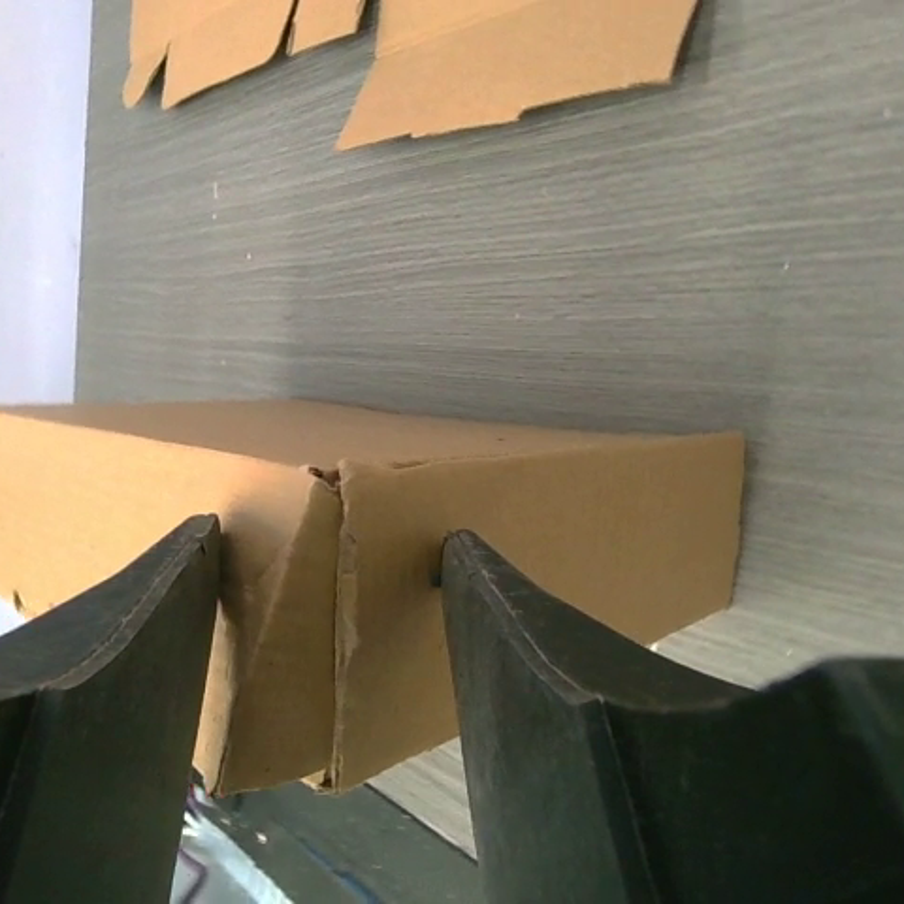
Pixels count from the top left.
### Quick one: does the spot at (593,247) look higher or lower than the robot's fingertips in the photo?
higher

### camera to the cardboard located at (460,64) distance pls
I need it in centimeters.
approximately 32.6 cm

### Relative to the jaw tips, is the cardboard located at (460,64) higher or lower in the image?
higher

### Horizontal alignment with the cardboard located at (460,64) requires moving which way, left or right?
right

